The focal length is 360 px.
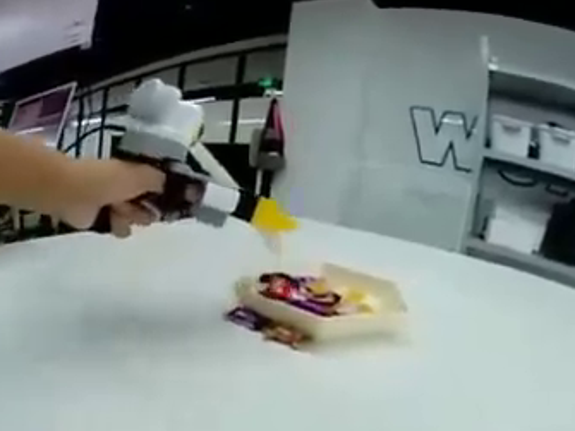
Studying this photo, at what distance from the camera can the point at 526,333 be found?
428 millimetres

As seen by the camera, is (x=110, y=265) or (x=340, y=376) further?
(x=110, y=265)

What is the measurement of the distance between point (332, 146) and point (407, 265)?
1986 mm

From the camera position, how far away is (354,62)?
2549 millimetres

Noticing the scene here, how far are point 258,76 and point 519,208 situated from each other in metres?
2.861

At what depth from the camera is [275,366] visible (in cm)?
28.2

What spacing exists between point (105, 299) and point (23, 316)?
0.340 feet

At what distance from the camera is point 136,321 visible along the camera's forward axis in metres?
0.329

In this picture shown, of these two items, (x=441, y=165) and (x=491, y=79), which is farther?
(x=441, y=165)

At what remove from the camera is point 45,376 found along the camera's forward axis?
20.7cm

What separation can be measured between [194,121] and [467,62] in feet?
8.965

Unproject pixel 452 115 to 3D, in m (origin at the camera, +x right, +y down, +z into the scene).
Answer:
(1.211, -0.788, 2.432)

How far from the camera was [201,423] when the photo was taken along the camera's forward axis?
19.6 centimetres

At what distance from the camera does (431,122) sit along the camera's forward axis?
2502mm

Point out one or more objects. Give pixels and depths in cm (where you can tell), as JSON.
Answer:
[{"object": "bare counter", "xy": [266, 407], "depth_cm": 22.4}, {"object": "tray", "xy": [378, 313]}]

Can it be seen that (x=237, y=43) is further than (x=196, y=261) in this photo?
Yes

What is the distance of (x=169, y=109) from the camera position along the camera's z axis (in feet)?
0.981

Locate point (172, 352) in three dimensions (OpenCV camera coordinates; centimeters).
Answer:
(-9.9, 11.5, 28.2)
